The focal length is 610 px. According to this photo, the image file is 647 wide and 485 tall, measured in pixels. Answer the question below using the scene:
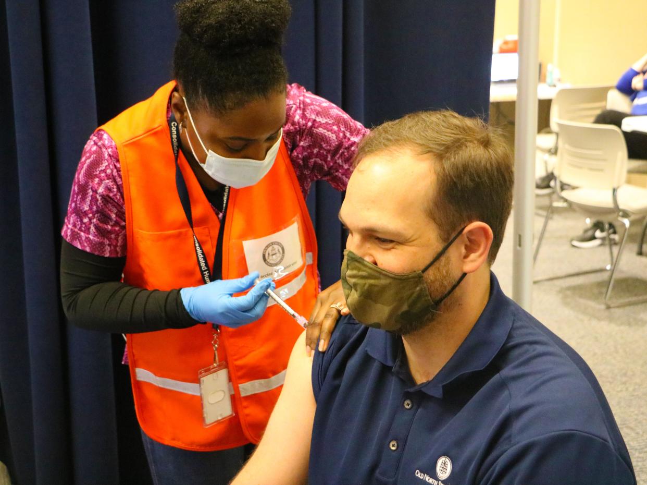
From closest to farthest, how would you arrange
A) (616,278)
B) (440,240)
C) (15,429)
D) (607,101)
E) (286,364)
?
1. (440,240)
2. (286,364)
3. (15,429)
4. (616,278)
5. (607,101)

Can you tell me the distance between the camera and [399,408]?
1022 mm

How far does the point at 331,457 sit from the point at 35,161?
1.13 metres

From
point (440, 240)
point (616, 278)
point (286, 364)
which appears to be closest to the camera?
point (440, 240)

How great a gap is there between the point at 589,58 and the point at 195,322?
5.98m

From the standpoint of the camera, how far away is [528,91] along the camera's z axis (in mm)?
1534

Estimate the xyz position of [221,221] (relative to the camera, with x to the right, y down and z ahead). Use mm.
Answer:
(-229, -47, 1372)

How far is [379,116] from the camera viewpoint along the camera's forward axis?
2.09 metres

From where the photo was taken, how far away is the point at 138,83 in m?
1.75

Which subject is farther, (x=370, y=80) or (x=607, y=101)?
(x=607, y=101)

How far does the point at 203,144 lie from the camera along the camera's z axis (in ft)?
4.09

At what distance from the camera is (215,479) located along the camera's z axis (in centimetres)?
150

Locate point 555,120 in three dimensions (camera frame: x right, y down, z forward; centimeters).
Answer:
(161, -84, 424)

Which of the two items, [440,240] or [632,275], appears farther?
[632,275]

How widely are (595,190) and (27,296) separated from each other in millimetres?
3155

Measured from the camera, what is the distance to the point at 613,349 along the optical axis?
313cm

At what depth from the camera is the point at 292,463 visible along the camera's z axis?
1187 mm

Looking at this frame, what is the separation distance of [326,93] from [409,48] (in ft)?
1.13

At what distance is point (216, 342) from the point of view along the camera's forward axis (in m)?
1.42

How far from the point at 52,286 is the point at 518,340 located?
1327 millimetres

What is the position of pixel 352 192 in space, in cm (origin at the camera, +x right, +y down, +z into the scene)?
(5, -9, 104)

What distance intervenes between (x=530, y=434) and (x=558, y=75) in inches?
247

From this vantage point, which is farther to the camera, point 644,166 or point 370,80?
point 644,166
